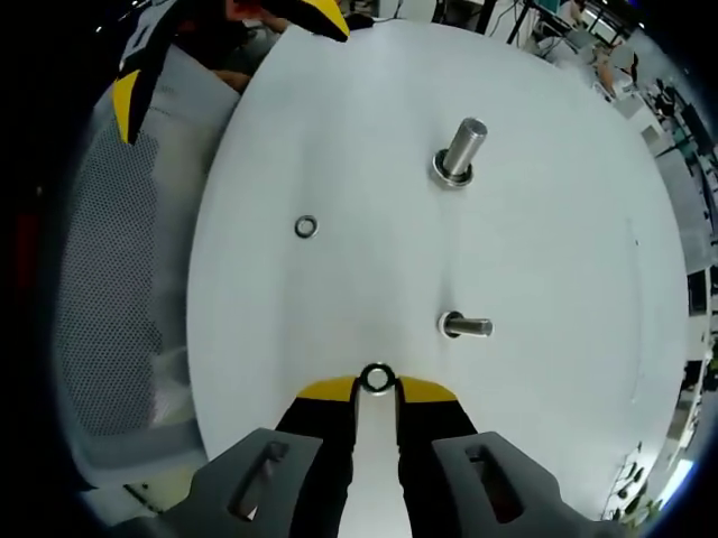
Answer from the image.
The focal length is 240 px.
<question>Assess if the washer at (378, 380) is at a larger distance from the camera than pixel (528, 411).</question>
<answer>Nope.</answer>
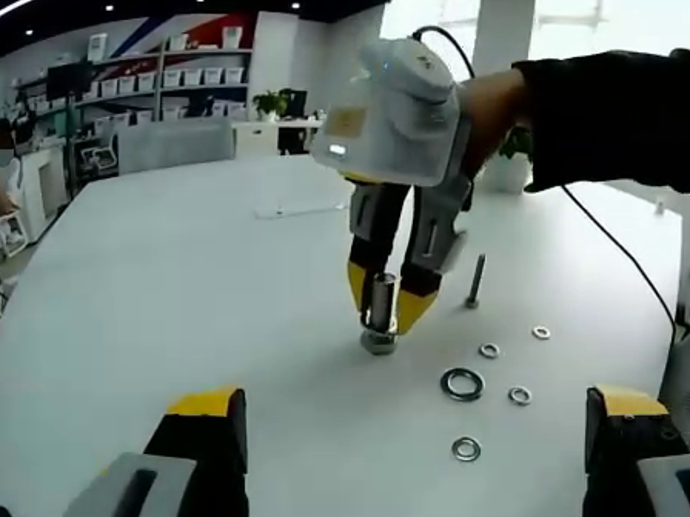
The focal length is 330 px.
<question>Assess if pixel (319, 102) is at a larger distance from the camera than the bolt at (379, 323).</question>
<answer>Yep.</answer>
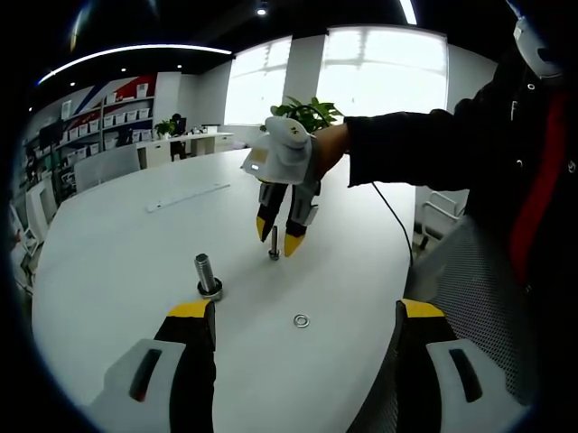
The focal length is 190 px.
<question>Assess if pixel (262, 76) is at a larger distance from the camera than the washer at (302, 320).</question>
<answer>Yep.</answer>
